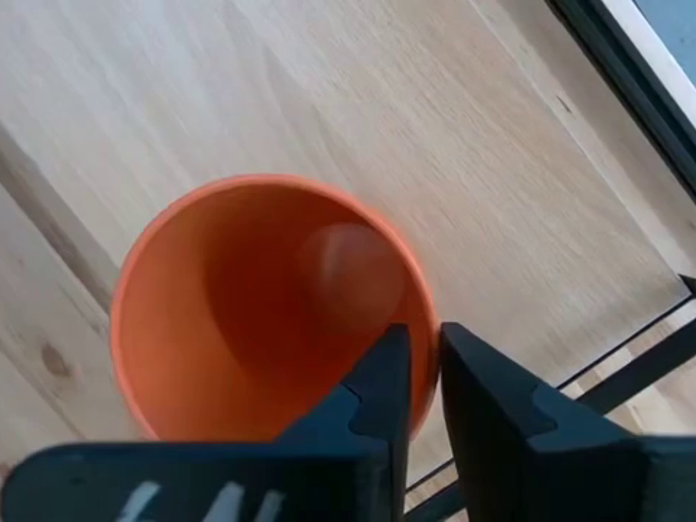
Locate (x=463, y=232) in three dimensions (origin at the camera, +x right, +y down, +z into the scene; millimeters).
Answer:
(51, -12, 202)

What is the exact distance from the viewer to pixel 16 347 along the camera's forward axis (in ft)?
1.38

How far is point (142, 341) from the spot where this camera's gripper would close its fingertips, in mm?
70

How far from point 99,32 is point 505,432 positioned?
0.24 metres

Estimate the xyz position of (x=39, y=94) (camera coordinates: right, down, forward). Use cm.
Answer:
(-14.2, -7.6, 22.6)

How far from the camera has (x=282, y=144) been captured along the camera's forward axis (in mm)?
210

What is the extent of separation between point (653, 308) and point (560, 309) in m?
0.04

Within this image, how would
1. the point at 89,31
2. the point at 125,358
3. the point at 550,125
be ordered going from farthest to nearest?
the point at 89,31
the point at 550,125
the point at 125,358

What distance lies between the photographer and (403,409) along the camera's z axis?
0.229ft

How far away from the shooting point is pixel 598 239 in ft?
0.64

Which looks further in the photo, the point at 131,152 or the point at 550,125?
the point at 131,152

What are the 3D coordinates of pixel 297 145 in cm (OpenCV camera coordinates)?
(-2.2, -5.1, 20.9)

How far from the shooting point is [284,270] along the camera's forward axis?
17.5 centimetres

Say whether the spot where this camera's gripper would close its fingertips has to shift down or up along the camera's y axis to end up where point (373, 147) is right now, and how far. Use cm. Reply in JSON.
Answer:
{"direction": "up", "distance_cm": 6.8}

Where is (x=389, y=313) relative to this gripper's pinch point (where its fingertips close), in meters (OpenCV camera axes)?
(-0.003, 0.001, 0.073)

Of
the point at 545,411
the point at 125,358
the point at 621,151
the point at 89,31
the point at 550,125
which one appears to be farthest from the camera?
the point at 621,151

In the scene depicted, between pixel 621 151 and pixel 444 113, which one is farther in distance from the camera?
pixel 621 151

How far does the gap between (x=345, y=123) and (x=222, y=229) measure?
9.6 centimetres

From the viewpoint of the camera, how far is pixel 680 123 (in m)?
0.30

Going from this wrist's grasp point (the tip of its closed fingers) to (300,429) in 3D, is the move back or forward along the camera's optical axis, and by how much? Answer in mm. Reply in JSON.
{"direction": "back", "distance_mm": 48}

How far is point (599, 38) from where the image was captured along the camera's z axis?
1.023ft

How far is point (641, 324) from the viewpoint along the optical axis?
196mm

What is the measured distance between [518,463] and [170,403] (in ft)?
0.31

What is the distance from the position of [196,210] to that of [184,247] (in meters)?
0.01

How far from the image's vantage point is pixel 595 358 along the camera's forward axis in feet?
0.66

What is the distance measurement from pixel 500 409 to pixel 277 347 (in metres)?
0.11
